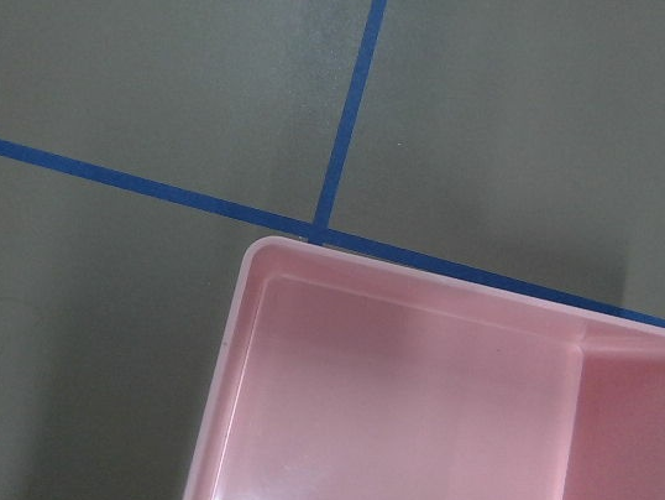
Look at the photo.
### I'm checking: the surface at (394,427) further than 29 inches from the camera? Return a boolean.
False

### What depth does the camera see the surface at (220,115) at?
About 15.0 inches

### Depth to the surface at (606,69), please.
About 16.3 inches

